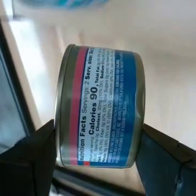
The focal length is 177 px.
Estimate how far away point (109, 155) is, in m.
0.10
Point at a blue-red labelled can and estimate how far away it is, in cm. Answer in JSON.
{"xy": [100, 106], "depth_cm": 9.0}
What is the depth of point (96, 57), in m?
0.10
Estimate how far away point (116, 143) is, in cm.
9.3
